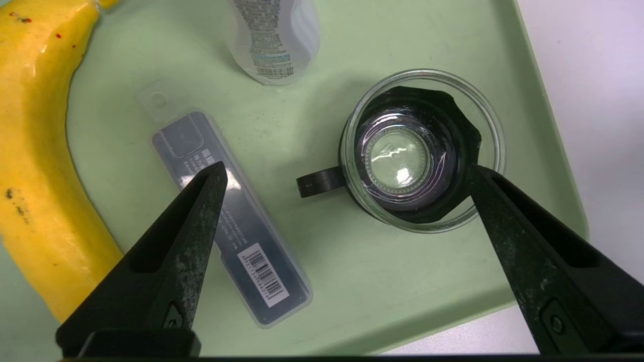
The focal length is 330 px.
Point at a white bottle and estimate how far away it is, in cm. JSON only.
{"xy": [273, 40], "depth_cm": 13.5}
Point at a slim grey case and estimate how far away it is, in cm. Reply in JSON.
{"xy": [231, 220], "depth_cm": 17.6}
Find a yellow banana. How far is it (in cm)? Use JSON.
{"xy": [35, 150], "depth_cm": 15.7}
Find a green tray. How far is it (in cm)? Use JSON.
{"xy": [352, 281], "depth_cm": 19.4}
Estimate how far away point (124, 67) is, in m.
0.189
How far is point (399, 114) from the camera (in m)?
0.181
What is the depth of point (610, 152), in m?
0.209
